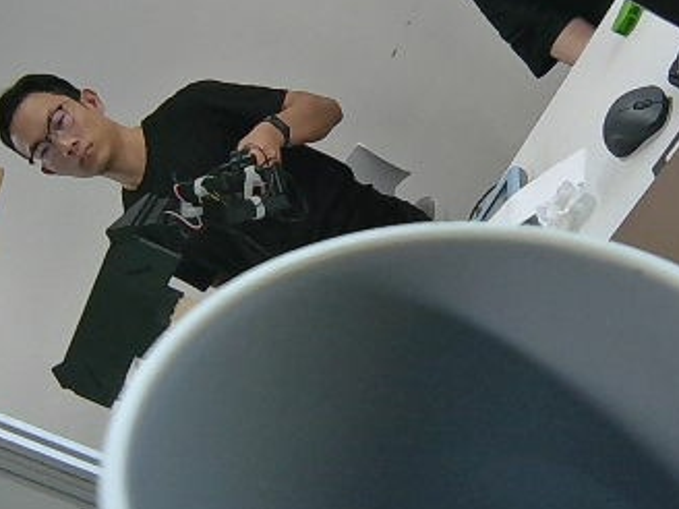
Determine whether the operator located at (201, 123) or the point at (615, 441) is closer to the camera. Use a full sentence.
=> Of the operator located at (201, 123) and the point at (615, 441), the lower depth value goes to the point at (615, 441).
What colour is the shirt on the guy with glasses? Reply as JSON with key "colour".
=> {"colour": "black"}
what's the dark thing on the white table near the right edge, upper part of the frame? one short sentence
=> It's a computer mouse.
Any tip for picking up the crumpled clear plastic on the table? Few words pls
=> Pinch gently; it's light and deformable.
